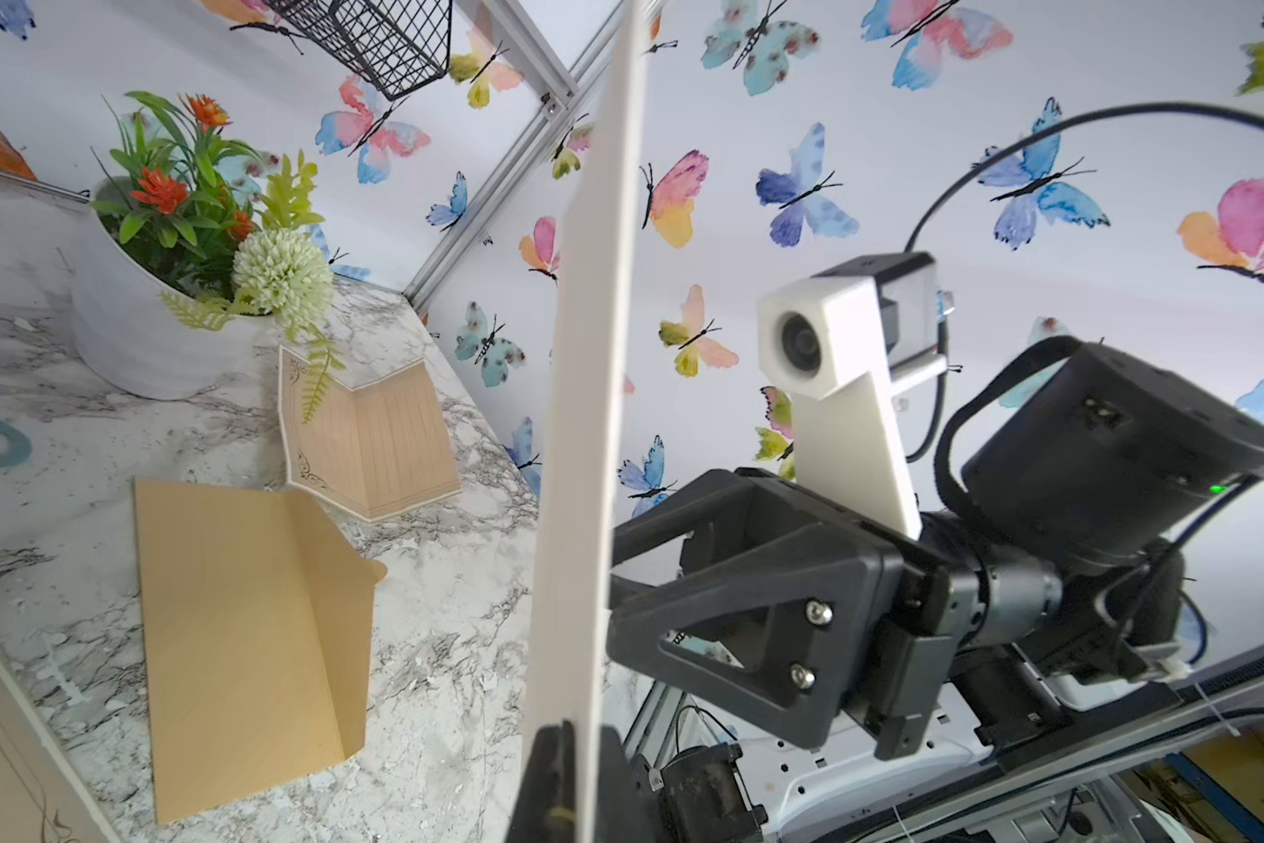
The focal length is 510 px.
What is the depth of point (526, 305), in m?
0.859
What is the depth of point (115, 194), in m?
0.351
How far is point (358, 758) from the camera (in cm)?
37.8
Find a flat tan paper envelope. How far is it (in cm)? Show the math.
Pixel: (244, 626)
Edges: (256, 490), (276, 785)
Span in the image = √((276 − 256)² + (785 − 490)²) = 296 px
Physical span ≈ 22.0 cm
Distance = focal length × physical span / span in the image = 510 × 22.0 / 296 = 37.9 cm
